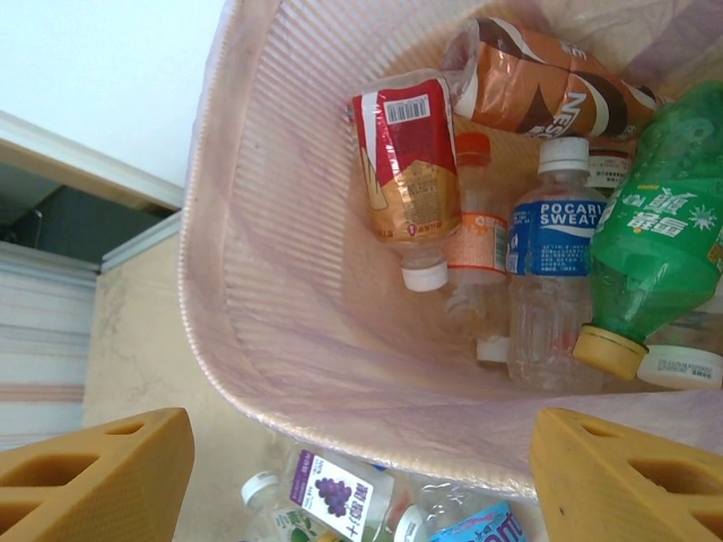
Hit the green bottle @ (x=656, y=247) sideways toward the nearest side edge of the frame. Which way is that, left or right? Right
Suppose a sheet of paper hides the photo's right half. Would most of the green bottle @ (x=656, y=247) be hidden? Yes
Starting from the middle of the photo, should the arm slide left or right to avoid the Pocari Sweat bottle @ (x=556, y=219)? Left
